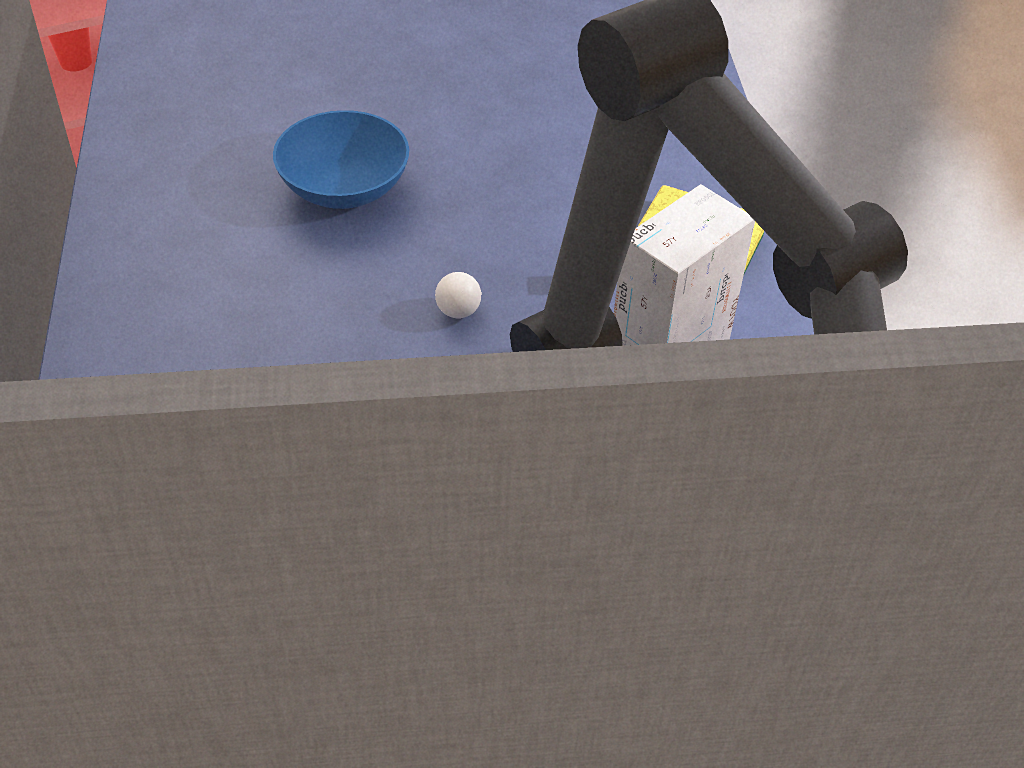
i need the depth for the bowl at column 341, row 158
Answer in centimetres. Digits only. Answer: 137.2
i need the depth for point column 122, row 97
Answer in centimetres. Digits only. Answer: 144.1
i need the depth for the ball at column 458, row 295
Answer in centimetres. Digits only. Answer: 119.8
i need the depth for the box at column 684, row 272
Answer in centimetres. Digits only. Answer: 104.4
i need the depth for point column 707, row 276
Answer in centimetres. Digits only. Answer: 108.0
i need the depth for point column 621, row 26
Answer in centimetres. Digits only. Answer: 75.0
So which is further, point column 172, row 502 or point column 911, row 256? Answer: point column 911, row 256
